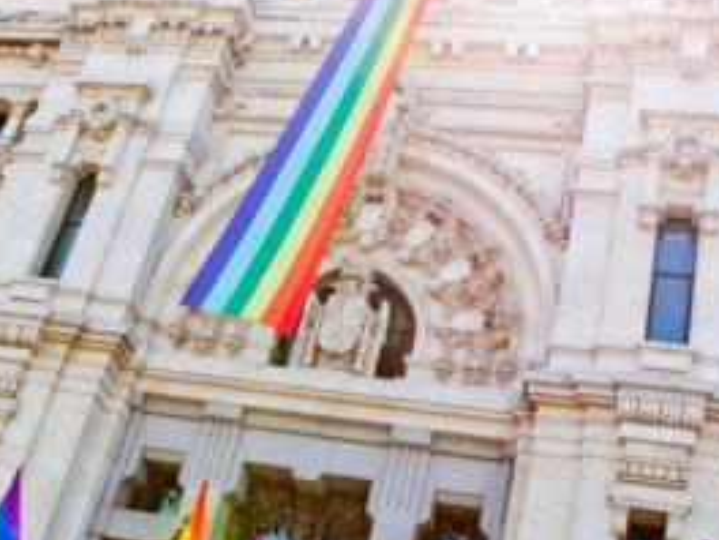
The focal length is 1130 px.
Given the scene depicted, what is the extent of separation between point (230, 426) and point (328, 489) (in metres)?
1.95

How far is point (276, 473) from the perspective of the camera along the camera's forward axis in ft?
60.4

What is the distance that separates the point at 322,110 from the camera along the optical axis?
13.3 metres

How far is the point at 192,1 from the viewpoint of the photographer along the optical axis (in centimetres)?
2310

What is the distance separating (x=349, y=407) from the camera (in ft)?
60.3

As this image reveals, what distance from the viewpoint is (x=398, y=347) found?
19.7 metres

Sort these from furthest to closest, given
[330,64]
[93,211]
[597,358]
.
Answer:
[93,211]
[597,358]
[330,64]

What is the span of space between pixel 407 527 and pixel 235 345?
4622 millimetres

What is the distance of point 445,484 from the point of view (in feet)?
57.9

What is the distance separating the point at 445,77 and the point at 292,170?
996 cm

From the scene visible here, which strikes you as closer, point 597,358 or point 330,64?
point 330,64

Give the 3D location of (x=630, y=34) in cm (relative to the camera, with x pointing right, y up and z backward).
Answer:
(479, 418, -2064)

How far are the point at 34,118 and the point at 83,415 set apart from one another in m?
7.83

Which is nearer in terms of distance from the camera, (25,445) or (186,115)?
(25,445)

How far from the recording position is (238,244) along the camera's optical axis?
473 inches

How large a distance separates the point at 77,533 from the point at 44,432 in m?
1.80

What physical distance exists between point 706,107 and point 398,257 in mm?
5747

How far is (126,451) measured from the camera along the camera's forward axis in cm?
1879

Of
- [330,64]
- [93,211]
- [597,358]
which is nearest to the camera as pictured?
[330,64]

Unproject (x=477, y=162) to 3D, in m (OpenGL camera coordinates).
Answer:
(2.11, 1.93, -20.60)

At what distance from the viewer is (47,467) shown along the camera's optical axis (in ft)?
58.1

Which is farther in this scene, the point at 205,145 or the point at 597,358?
the point at 205,145

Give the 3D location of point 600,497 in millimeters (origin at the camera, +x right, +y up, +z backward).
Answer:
(3347, -3183, -15889)
